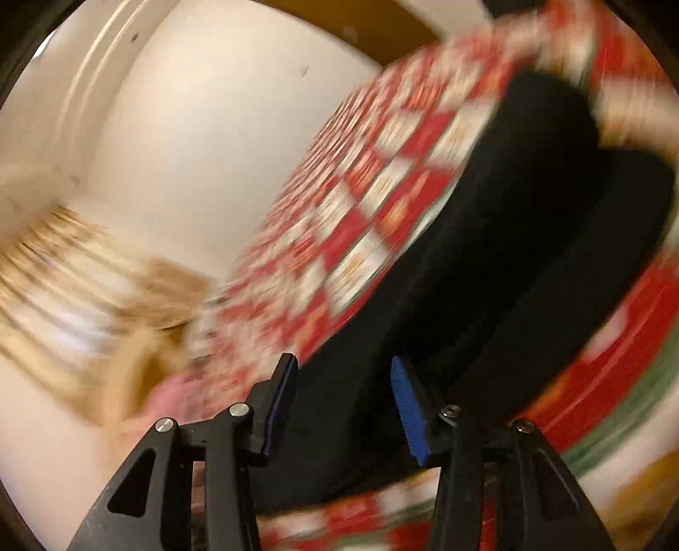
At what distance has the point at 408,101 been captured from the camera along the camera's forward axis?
0.393m

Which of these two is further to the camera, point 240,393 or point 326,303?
point 240,393

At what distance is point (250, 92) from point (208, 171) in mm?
788

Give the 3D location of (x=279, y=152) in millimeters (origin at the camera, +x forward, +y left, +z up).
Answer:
(1933, 527, 1175)

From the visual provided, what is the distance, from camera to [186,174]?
1.819m

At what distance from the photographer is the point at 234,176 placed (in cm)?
194.2

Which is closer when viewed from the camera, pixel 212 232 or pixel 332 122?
pixel 332 122

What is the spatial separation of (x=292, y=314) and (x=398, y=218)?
0.790 feet

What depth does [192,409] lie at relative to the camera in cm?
85.8

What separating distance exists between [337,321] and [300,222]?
404 millimetres

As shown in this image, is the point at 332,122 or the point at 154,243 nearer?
the point at 332,122

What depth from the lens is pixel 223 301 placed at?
150.7 centimetres

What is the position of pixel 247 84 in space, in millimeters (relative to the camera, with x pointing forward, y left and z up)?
(1570, 798, 1746)

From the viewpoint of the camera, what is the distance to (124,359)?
1079mm

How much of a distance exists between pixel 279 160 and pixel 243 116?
530 mm

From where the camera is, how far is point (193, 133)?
5.461 feet

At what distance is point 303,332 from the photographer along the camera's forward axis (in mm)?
338
